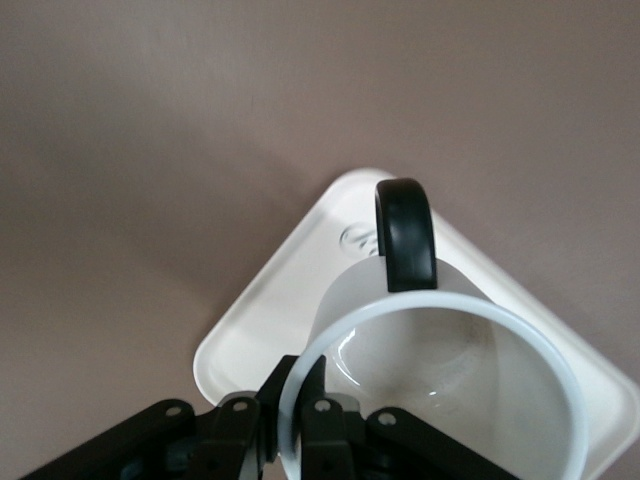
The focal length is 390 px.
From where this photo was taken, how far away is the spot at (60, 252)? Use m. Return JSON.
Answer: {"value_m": 0.302}
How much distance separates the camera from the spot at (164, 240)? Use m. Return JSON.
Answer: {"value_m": 0.300}
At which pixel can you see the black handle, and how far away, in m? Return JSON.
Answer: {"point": [405, 234], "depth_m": 0.127}
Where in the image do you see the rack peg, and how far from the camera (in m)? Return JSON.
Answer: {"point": null, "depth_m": null}
